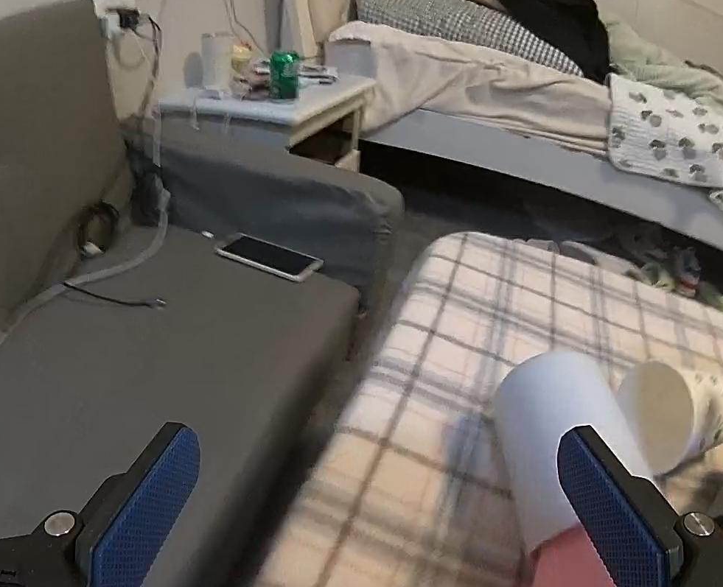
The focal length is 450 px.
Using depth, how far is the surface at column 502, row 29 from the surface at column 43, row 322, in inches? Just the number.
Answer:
56.8
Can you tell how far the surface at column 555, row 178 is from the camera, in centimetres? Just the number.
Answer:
122.6
